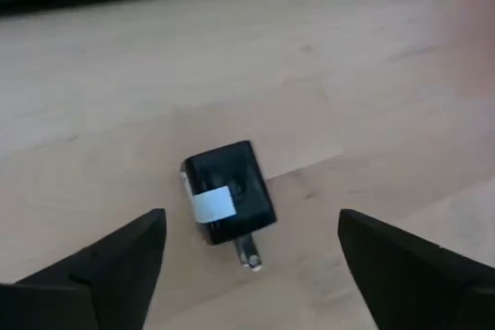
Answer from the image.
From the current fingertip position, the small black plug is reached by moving 0.8 cm left, 0.2 cm up and 1.7 cm forward.
